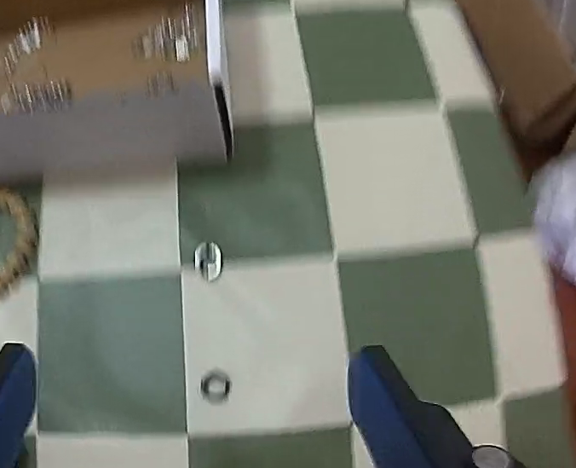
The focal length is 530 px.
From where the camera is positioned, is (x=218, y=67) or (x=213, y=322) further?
(x=213, y=322)

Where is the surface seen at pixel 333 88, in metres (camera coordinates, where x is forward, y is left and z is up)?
(0.290, -0.027, 0.082)

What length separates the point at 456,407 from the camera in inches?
9.26

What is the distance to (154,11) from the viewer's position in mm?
305

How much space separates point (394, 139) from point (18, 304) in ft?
0.718

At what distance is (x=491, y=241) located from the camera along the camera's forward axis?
0.263 meters

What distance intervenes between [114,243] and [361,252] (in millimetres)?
125

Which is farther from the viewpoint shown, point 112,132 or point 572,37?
point 572,37

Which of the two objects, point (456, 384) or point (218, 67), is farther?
point (456, 384)

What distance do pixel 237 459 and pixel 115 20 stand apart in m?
0.268

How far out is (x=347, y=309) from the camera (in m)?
0.250

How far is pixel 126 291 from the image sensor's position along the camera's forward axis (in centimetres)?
25.0

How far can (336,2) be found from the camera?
31.2cm

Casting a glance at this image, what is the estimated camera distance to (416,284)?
25.4cm

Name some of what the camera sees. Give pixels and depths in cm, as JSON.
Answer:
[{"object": "box", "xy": [59, 140], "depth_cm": 23.4}]

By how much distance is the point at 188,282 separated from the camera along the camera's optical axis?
0.827ft

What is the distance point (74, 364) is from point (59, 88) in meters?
0.165

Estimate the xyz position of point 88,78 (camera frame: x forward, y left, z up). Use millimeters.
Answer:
(289, 118, 94)
